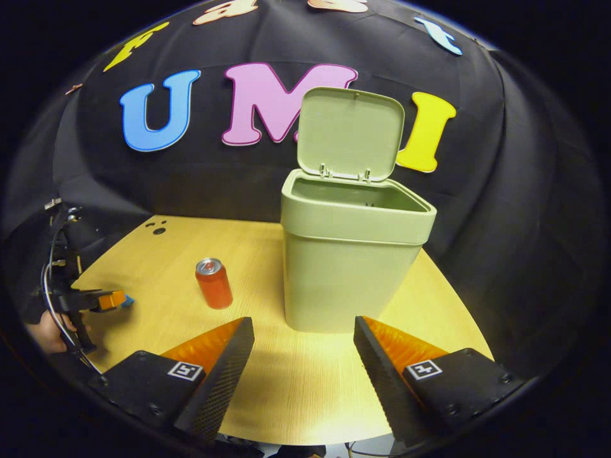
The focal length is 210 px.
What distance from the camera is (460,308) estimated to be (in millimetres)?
396

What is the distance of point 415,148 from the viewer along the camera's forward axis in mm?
507

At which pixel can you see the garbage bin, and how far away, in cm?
(354, 254), 24.6 cm

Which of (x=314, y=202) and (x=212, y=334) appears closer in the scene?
(x=212, y=334)

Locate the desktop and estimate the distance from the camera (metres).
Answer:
[162, 305], 0.356 metres

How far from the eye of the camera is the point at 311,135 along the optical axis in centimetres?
33.7

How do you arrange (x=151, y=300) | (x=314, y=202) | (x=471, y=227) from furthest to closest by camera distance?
(x=471, y=227) → (x=151, y=300) → (x=314, y=202)

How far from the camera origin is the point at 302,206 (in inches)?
8.60

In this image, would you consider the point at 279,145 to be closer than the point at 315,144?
No

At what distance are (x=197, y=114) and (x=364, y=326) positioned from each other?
648 millimetres

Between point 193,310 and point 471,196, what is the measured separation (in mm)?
990

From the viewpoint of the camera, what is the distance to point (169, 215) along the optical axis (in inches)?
29.47

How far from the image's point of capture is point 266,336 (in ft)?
1.112

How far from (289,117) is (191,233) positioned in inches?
21.15

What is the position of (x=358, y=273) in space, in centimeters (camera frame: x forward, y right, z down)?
(26.4, 7.2, 6.7)

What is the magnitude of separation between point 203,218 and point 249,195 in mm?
245

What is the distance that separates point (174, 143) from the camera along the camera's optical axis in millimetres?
483

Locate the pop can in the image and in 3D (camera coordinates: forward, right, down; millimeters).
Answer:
[213, 284], at (347, -174, 117)

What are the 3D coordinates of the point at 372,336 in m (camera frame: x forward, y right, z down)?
(0.108, 0.043, 0.077)

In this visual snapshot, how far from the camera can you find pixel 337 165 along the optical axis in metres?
0.372
